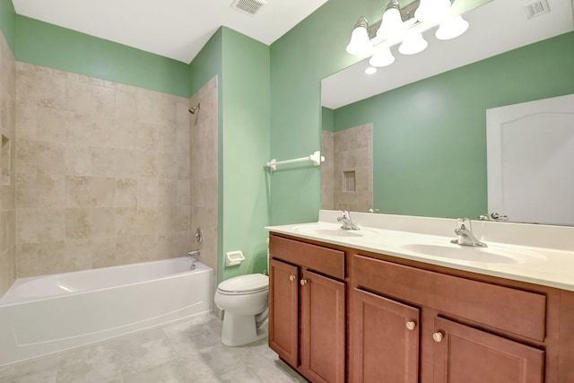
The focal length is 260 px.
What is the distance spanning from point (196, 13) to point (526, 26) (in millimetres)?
2137

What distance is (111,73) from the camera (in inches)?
98.0

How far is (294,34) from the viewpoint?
2.23 metres

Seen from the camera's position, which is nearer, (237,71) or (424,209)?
(424,209)

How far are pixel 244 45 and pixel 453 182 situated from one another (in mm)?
2057

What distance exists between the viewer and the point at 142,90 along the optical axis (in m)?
2.65

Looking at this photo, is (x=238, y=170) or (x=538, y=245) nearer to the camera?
(x=538, y=245)

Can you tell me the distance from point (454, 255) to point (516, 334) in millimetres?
436

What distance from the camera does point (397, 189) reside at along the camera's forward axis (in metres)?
1.58

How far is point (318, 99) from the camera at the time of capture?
2.02 metres

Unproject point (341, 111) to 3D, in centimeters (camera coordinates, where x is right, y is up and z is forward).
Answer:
(40, 58, 188)

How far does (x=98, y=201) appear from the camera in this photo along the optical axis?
95.5 inches

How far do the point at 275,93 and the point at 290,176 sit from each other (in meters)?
0.82

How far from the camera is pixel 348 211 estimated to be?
72.2 inches

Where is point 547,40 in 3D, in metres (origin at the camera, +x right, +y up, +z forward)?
(1.08, 0.63, 1.07)

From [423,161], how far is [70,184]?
285 cm

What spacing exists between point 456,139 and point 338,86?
2.94ft

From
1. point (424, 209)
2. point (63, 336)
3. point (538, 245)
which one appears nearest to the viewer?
point (538, 245)

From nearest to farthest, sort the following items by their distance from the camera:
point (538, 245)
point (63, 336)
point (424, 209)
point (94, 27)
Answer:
point (538, 245)
point (424, 209)
point (63, 336)
point (94, 27)

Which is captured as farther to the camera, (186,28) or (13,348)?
(186,28)

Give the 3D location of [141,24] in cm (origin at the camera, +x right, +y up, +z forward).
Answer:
(-126, 145, 223)

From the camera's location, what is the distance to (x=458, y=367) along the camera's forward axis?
32.8 inches

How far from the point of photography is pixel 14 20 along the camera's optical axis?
2.08 m
